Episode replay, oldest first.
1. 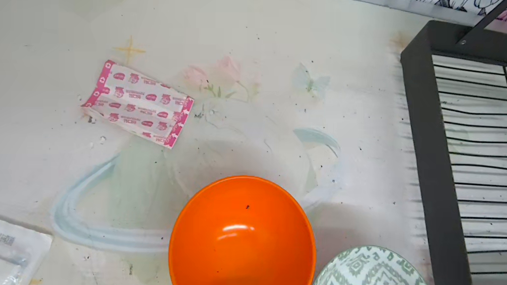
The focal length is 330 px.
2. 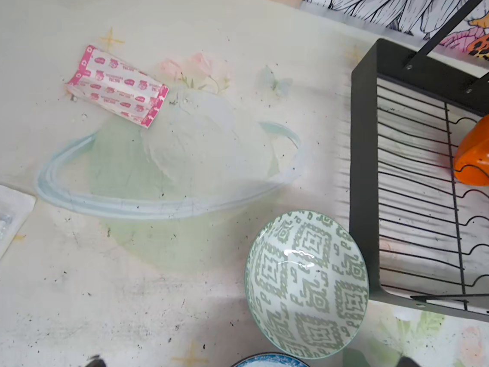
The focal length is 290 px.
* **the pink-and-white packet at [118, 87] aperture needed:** 54 millimetres
